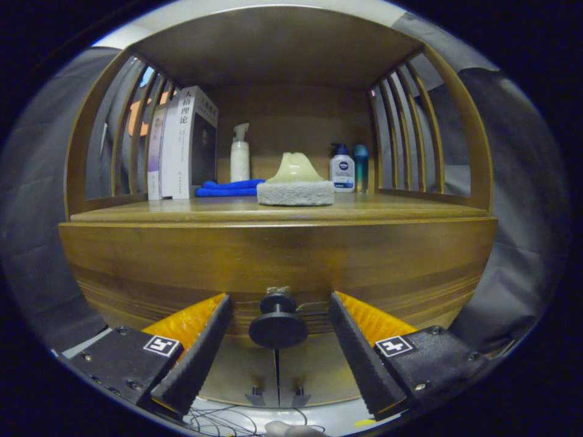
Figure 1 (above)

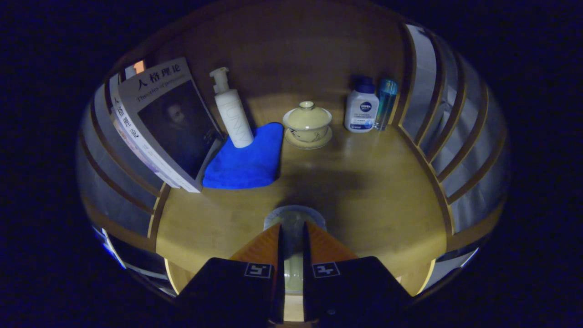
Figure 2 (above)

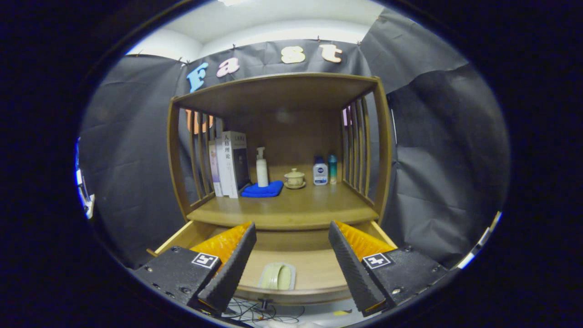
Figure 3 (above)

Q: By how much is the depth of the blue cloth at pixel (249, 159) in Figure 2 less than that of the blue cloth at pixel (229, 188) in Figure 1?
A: 160 millimeters
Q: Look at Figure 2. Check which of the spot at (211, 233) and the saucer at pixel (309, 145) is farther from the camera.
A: The saucer at pixel (309, 145)
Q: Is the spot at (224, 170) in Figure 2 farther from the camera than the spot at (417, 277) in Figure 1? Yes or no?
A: Yes
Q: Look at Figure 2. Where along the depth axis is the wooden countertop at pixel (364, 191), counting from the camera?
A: 187 millimeters
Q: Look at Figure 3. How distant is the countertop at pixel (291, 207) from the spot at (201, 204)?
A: 304 millimeters
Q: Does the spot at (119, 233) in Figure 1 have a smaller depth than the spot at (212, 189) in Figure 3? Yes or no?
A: Yes
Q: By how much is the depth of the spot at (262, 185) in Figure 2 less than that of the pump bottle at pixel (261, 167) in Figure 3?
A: 368 millimeters
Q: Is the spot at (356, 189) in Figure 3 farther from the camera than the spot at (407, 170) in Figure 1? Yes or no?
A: Yes
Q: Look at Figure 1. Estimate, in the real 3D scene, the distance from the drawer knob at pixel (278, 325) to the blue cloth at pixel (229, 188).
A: 341 millimeters
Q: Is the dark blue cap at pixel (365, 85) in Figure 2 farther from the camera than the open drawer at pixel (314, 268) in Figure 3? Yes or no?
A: No
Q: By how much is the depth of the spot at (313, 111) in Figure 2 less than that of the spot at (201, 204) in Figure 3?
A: 189 millimeters
